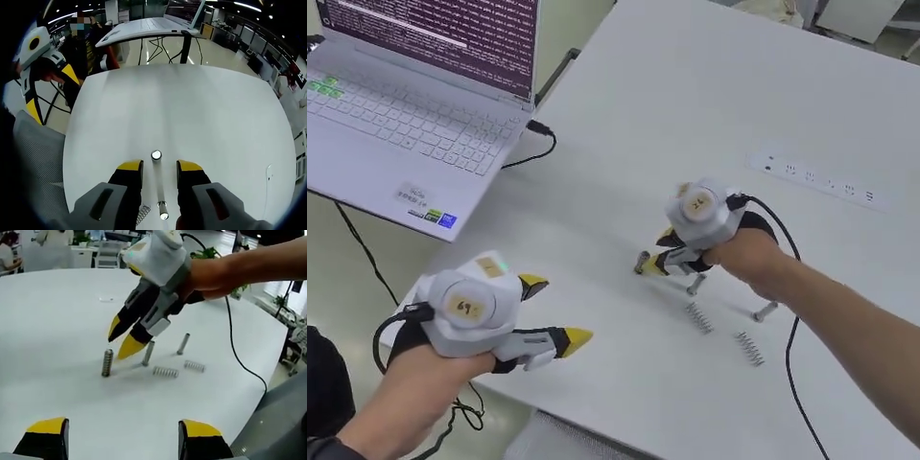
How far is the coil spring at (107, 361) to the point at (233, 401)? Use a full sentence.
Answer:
The direct distance between the coil spring at (107, 361) and the point at (233, 401) works out to 285 mm.
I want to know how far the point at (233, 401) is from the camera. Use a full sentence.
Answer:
The point at (233, 401) is at a depth of 333 mm.
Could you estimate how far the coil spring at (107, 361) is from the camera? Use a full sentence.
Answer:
The distance from the camera to the coil spring at (107, 361) comes out to 276 mm.
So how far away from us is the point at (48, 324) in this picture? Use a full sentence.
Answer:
Seen from the camera, the point at (48, 324) lies at a depth of 377 mm.
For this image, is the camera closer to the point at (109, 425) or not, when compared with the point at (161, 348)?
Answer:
yes
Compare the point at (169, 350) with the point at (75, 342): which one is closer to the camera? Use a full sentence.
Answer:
Between the point at (169, 350) and the point at (75, 342), the lens is nearest to the point at (75, 342).
